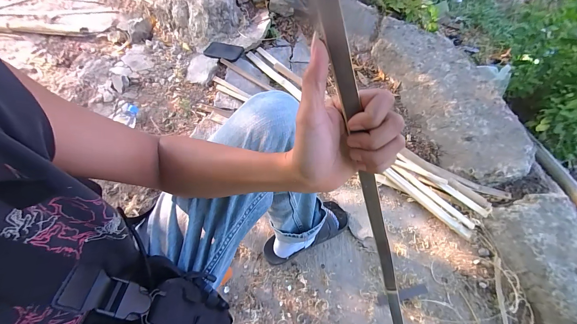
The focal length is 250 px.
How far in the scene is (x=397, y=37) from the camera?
3.439 feet

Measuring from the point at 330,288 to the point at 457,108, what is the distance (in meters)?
0.769

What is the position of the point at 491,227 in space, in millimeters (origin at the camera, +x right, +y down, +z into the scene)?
(633, 204, 767)

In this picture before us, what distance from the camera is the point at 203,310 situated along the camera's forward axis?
1.079 feet

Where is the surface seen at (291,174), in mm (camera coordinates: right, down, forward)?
(3, 12, 236)

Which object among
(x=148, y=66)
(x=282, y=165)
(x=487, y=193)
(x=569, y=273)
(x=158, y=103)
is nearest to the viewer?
(x=282, y=165)

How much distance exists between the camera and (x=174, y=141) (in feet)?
1.122

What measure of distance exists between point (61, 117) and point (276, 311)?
0.661 m

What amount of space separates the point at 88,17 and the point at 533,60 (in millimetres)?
2194

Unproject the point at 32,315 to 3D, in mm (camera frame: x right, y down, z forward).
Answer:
(-224, 134, 215)

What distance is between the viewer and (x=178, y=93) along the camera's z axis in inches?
38.39

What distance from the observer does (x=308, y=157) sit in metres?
0.213

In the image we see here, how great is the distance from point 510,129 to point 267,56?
0.931 metres

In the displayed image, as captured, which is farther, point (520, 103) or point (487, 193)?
point (520, 103)

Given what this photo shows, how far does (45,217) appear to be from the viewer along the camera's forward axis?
0.754 ft

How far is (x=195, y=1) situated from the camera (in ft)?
3.416

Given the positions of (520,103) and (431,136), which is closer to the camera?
(431,136)

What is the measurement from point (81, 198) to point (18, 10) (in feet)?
6.658

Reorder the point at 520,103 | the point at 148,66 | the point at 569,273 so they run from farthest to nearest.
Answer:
1. the point at 520,103
2. the point at 148,66
3. the point at 569,273

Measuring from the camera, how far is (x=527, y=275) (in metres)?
0.693

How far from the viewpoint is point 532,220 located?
72.9 centimetres

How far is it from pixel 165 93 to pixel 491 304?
50.84 inches

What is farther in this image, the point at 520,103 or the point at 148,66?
the point at 520,103
